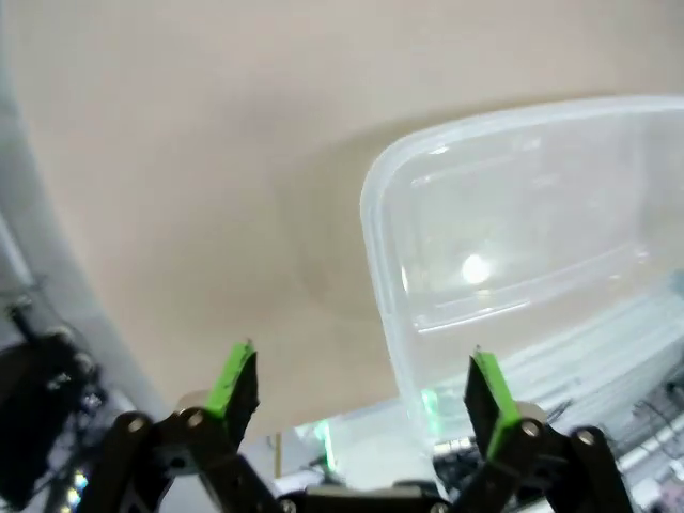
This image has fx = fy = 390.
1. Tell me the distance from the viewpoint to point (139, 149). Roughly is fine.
About 24 cm
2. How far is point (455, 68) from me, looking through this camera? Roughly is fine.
About 26 cm
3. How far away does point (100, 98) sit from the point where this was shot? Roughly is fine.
About 22 cm
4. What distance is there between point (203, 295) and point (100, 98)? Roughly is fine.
About 17 cm
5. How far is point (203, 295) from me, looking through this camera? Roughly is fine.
About 29 cm
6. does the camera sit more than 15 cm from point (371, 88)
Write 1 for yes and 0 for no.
1
